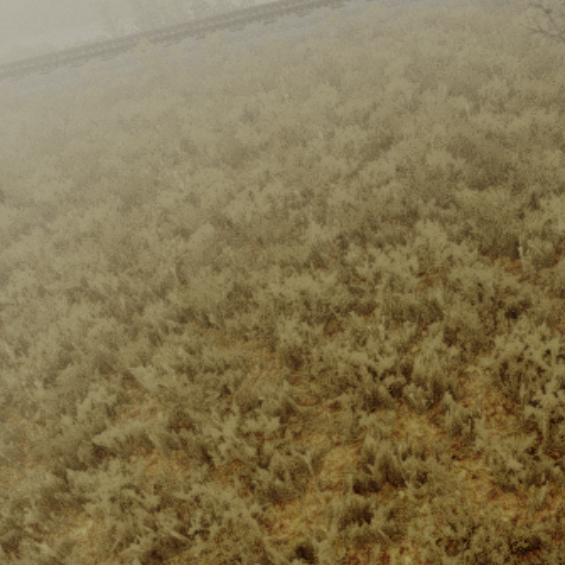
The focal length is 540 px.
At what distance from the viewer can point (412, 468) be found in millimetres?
3703

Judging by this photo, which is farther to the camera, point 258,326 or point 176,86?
point 176,86

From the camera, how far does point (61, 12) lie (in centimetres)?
3363

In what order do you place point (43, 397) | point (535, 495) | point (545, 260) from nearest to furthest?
1. point (535, 495)
2. point (43, 397)
3. point (545, 260)

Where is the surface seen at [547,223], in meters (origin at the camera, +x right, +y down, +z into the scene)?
(2.86, -0.63, 5.64)

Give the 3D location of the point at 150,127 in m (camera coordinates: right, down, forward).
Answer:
(-2.57, -3.05, 11.61)

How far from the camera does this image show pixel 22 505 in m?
4.52

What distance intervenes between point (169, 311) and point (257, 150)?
3973 mm

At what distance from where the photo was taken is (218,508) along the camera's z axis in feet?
12.0

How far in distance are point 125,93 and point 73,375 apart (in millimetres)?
10154

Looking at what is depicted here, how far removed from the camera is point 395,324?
5.32 meters

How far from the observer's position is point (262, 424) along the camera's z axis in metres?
4.35

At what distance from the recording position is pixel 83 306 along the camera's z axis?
621cm

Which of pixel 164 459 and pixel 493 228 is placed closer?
pixel 164 459

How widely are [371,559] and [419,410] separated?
130 cm

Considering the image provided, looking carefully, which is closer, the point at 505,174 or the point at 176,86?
the point at 505,174

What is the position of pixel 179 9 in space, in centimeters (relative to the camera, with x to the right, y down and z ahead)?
(-348, -950, 2068)

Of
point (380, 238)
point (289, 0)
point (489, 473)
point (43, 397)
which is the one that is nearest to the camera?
point (489, 473)

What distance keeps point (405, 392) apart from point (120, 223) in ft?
17.5

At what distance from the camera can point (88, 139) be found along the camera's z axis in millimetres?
12391

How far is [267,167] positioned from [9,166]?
5.65m

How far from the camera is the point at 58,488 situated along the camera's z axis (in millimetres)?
4532

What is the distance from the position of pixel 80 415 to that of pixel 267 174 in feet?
16.9
